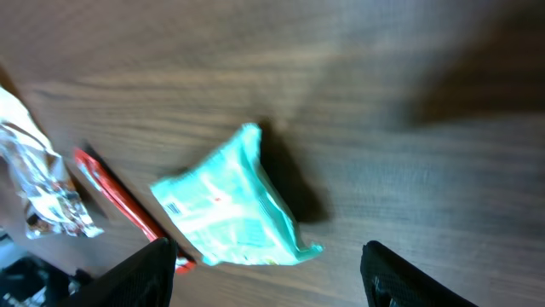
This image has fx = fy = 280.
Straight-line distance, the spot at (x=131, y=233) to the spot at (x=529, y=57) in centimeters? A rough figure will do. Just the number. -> 36
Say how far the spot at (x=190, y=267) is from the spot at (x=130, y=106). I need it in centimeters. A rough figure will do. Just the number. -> 17
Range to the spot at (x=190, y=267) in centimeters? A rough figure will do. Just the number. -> 27
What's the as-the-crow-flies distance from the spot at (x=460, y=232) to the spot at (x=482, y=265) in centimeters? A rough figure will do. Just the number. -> 2
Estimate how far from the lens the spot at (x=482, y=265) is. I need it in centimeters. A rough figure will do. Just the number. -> 13
